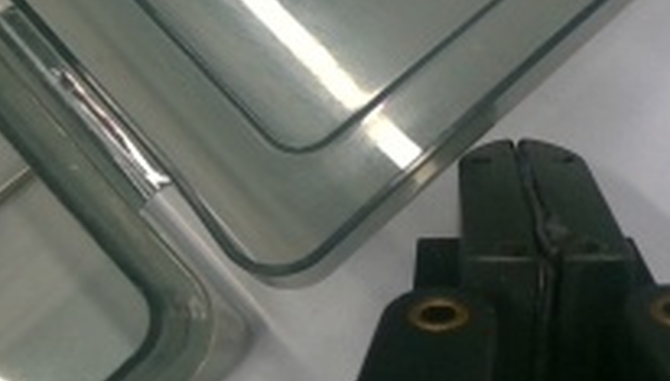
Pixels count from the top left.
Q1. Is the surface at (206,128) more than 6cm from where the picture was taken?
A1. Yes

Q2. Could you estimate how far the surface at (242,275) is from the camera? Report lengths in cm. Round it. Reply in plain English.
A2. Roughly 12cm.

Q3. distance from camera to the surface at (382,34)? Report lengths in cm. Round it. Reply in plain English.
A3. About 12cm.

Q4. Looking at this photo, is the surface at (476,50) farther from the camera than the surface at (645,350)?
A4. Yes

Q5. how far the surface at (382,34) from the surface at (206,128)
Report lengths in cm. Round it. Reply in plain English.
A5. roughly 3cm

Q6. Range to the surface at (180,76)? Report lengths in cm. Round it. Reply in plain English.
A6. Maybe 12cm.

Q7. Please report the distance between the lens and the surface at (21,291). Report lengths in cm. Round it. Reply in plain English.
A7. The camera is 12cm from the surface at (21,291).

